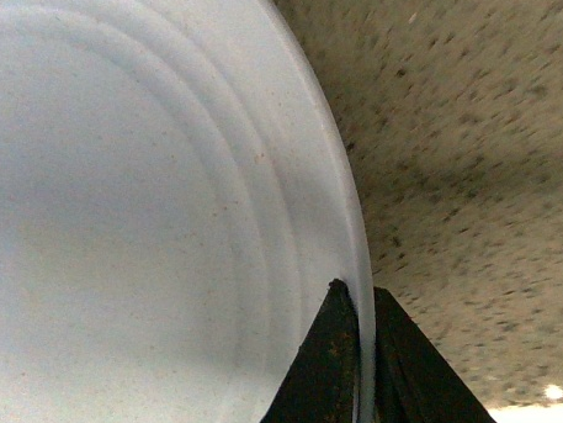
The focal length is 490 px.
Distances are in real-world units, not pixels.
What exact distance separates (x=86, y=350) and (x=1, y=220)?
1.69 inches

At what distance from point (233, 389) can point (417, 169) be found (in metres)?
0.08

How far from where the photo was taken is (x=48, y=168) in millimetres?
134

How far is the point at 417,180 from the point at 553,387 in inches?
2.83

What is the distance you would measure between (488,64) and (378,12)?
0.118ft

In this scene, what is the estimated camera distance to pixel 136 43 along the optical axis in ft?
0.42

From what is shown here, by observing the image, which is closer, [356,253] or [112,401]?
[356,253]

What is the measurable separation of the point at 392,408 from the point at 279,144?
0.06 metres

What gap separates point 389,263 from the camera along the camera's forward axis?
0.465 feet

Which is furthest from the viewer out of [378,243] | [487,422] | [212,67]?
[378,243]

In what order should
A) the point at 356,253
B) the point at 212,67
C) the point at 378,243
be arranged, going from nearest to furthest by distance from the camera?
the point at 356,253
the point at 212,67
the point at 378,243

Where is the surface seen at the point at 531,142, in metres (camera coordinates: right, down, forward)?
(0.073, -0.020, 0.138)

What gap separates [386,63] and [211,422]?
11.0cm

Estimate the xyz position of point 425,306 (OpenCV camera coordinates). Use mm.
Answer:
(42, 28, 143)

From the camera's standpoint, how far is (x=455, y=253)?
142 mm

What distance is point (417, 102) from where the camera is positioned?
143mm

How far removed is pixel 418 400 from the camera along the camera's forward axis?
0.227ft

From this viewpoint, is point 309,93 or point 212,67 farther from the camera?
point 212,67

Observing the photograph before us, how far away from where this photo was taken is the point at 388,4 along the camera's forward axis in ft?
0.47

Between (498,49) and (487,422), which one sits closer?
(487,422)

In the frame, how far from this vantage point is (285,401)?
0.07 m

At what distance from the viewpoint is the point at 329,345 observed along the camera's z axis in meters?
0.08

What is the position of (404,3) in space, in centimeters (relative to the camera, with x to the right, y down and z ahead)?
(3.7, -6.3, 14.3)
